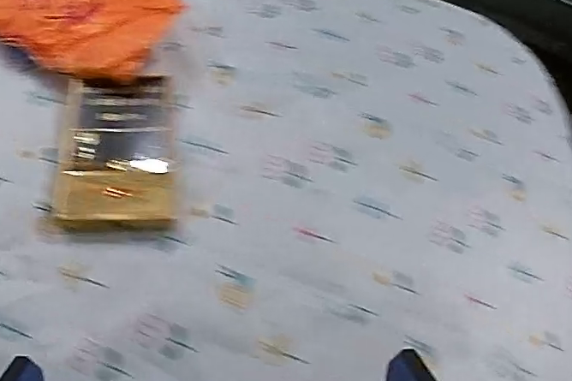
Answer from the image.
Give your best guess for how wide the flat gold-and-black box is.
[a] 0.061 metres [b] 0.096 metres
a
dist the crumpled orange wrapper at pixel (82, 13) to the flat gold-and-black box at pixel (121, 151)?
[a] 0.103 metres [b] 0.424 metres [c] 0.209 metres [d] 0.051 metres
a
